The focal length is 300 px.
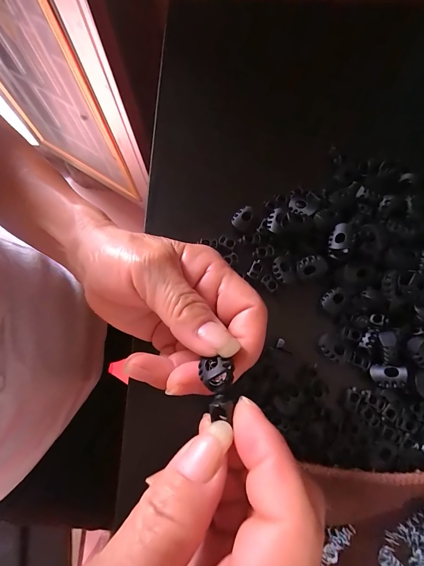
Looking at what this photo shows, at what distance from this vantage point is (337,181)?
0.768 feet

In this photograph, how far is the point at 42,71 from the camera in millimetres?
590

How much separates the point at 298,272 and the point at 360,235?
0.156 ft

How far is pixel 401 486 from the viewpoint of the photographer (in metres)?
0.177

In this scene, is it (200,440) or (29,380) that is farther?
(29,380)

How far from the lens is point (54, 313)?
297 millimetres

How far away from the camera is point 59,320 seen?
11.76 inches

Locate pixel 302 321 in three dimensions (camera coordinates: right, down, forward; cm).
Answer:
(6.6, 2.8, 21.6)

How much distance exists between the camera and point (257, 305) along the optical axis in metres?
0.152

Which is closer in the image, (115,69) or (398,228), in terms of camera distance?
(398,228)

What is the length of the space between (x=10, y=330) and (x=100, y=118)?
495 millimetres

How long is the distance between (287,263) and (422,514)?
6.97 inches

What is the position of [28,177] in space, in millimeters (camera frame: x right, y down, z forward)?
(-142, -82, 228)

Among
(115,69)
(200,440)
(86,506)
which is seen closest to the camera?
(200,440)

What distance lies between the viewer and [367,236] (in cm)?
20.0

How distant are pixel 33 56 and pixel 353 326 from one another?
72.7 centimetres

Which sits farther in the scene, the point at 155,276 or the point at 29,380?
the point at 29,380

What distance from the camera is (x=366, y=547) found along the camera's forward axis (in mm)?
178

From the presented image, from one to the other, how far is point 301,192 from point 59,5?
43.4 centimetres

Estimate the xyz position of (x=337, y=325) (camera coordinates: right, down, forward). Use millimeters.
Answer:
(90, 30, 213)

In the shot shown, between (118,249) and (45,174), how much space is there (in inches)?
4.90

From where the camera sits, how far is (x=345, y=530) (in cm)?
17.8

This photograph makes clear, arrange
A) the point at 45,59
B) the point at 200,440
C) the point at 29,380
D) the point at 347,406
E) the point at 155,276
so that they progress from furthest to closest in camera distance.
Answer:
the point at 45,59 > the point at 29,380 > the point at 347,406 > the point at 155,276 > the point at 200,440
